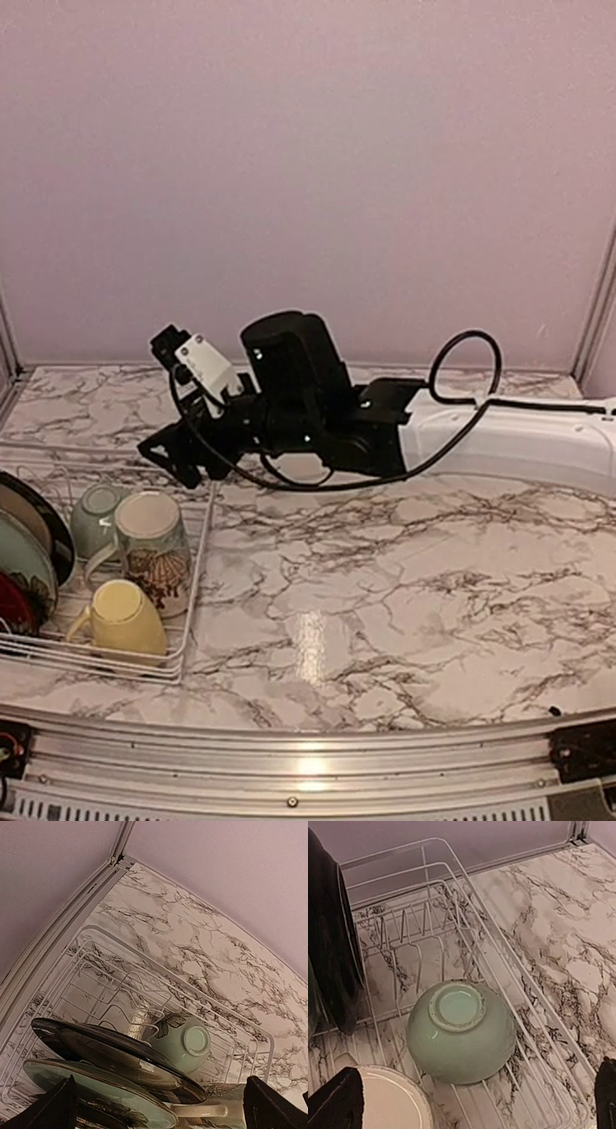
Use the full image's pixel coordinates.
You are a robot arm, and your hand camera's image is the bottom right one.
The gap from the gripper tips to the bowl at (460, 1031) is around 173 millimetres.
